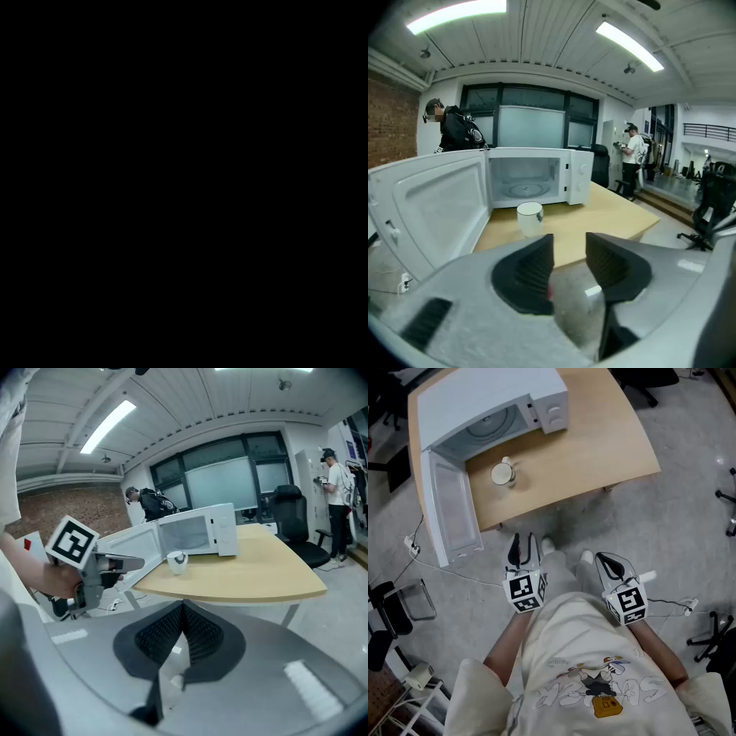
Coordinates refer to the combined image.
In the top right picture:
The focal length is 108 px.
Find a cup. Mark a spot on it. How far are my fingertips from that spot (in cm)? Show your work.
Where the fingertips would meet: at (573, 233), depth ~ 11.0 cm
Cup: at (529, 218), depth ~ 28.5 cm
Forward = object depth - fingertip depth = 28.5 - 11.0 = 17.5 cm
Right of the fingertips ~ -10.8 cm
Down from the fingertips ~ 4.5 cm
Distance = sqrt(forward**2 + right**2 + down**2) = sqrt(17.5**2 + (-10.8)**2 + 4.5**2) = 21.1 cm
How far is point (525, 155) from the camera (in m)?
0.39
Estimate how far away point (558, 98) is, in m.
2.33
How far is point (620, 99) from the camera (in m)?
2.54
